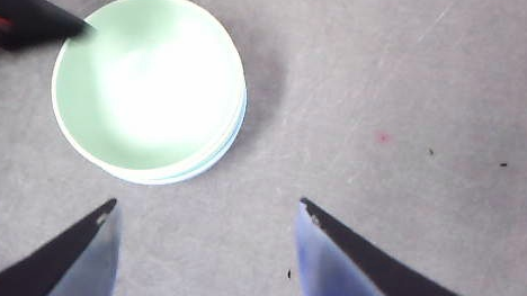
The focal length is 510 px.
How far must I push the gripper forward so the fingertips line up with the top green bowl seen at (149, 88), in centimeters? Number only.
28.8
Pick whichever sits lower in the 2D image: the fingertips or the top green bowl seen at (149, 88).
the fingertips
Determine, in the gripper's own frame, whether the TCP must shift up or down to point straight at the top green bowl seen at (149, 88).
down
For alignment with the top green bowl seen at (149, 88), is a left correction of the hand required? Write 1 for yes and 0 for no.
1
